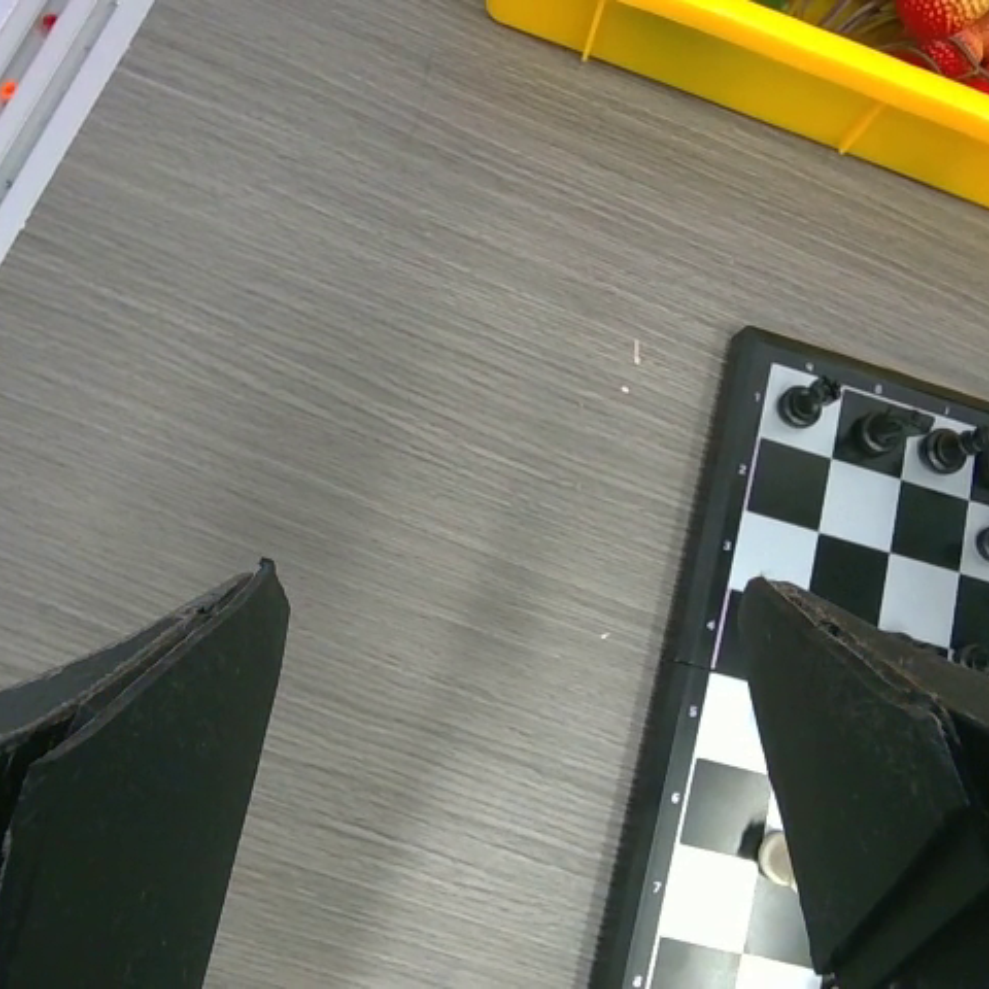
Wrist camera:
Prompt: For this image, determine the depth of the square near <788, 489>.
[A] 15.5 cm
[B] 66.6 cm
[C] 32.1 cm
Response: C

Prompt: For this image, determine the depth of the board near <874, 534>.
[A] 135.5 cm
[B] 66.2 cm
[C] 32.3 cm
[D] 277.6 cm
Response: C

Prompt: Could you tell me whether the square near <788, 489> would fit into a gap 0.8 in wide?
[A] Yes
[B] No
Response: B

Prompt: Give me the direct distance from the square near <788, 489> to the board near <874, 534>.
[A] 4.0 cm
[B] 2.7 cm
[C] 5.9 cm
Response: A

